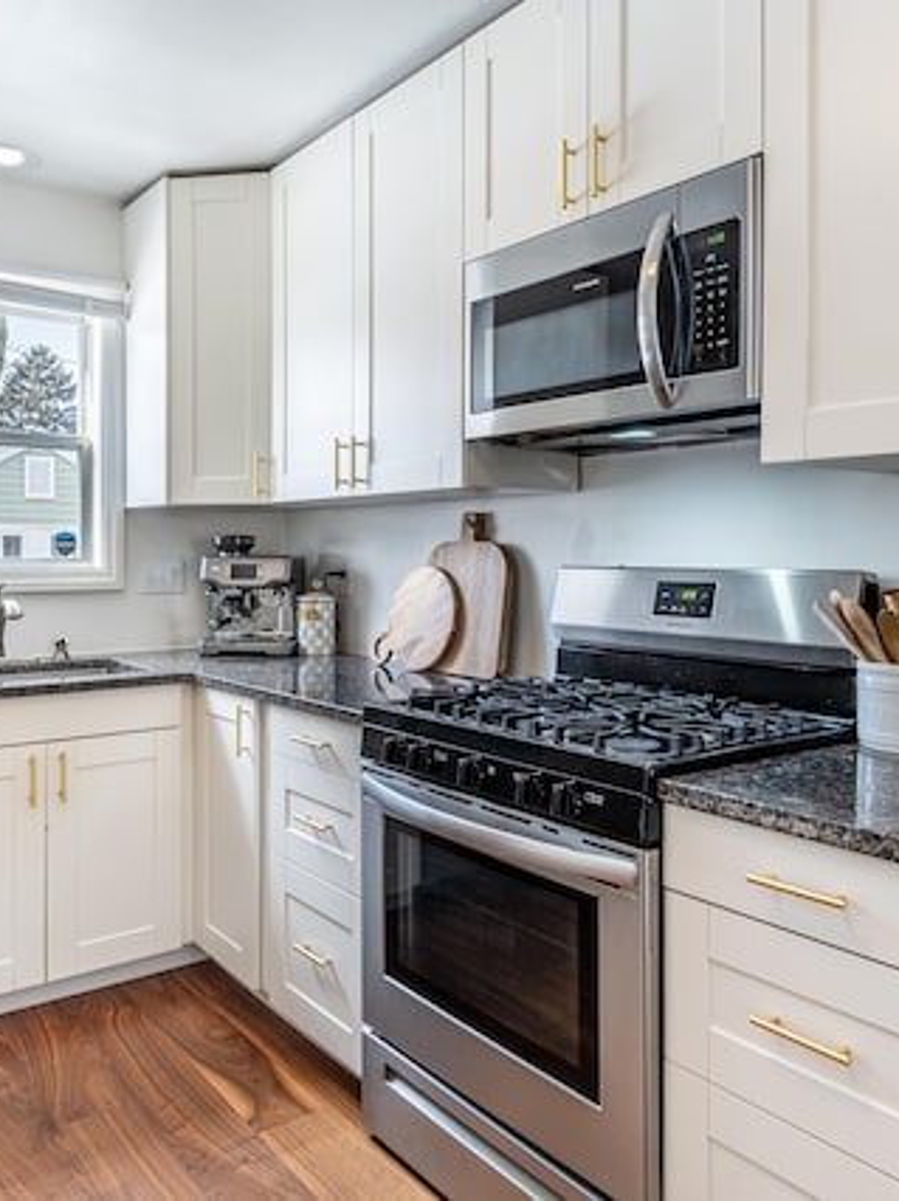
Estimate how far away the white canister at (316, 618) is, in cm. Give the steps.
Opposite edges: (317, 589), (316, 657)
Real span ≈ 22.3 cm
Span in pixels = sqrt((317 - 316)^2 + (657 - 589)^2) = 68 px
Focal length ≈ 990 px
Distance from the camera = focal length * real span / span in pixels = 990 * 22.3 / 68 = 324.7 cm
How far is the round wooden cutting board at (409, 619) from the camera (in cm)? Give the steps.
Opposite edges: (440, 568), (397, 674)
Real span ≈ 32.2 cm
Span in pixels = sqrt((440 - 397)^2 + (674 - 568)^2) = 114 px
Distance from the camera = focal length * real span / span in pixels = 990 * 32.2 / 114 = 279.6 cm
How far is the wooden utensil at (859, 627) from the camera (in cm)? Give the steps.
Opposite edges: (838, 592), (876, 664)
Real span ≈ 14.0 cm
Span in pixels = sqrt((876 - 838)^2 + (664 - 592)^2) = 81 px
Distance from the camera = focal length * real span / span in pixels = 990 * 14.0 / 81 = 171.1 cm
